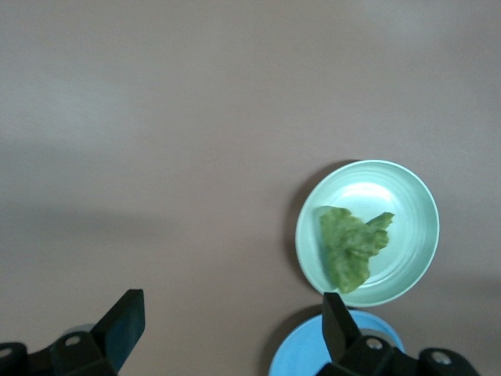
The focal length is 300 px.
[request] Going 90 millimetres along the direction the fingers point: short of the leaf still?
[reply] Yes
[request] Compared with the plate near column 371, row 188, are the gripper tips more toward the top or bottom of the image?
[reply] Bottom
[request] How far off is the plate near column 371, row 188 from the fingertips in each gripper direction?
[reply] 170 millimetres right, 45 millimetres up and 250 millimetres forward
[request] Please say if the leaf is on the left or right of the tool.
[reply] Right
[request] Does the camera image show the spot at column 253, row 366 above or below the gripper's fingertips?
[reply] Below
